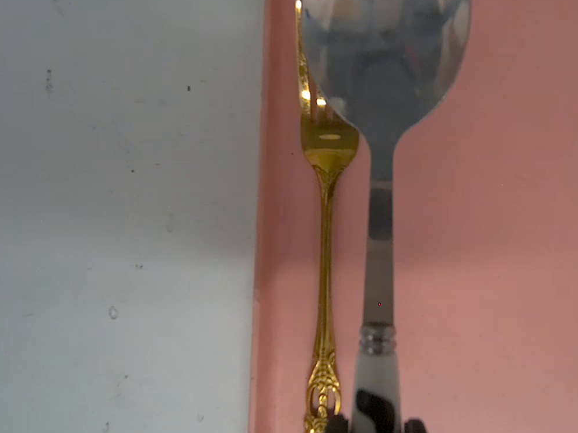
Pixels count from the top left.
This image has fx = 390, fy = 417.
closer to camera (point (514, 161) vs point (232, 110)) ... point (514, 161)
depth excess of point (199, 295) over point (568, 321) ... 1.8in
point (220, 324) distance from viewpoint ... 7.5in
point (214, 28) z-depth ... 7.9in
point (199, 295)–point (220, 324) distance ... 0.6in
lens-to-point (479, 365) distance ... 6.2in
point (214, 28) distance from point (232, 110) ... 1.5in
